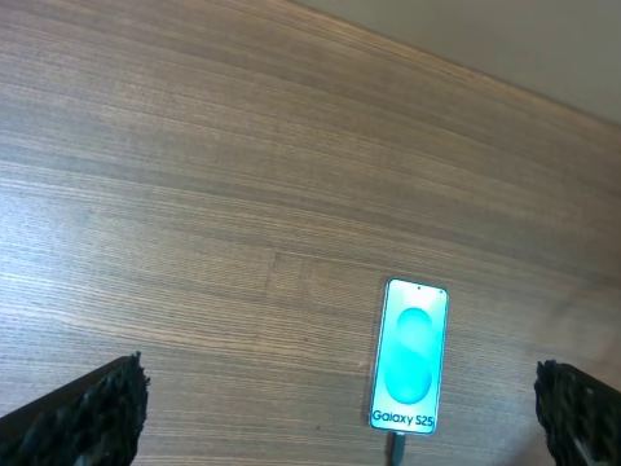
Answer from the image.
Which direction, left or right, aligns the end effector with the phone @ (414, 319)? right
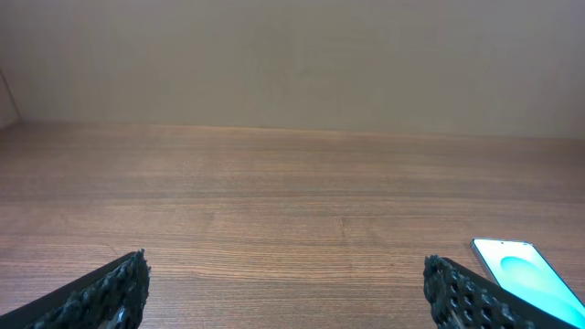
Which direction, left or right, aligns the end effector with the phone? right
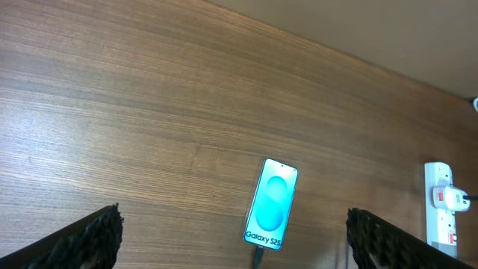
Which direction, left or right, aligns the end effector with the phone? right
